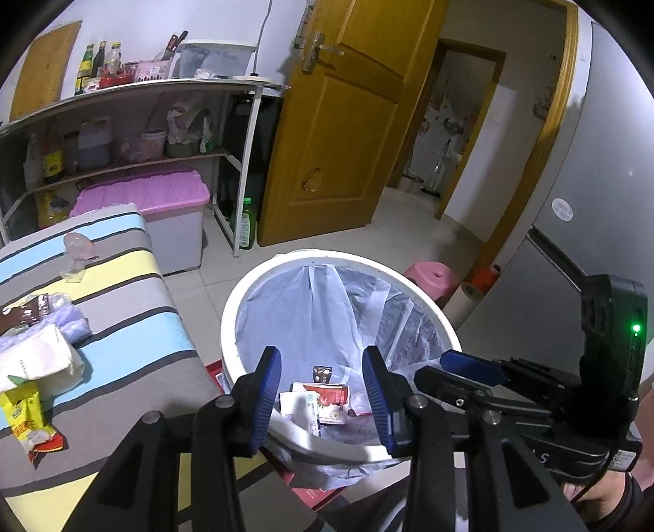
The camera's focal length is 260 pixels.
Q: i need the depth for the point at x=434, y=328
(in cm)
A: ~28.5 cm
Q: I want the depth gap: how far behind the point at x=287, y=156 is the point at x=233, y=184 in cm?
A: ~15.9 cm
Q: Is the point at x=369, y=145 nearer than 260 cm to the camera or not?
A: yes
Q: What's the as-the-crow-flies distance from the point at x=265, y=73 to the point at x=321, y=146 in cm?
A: ~56.4 cm
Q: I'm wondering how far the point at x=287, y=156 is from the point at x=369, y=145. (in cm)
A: ~54.4 cm
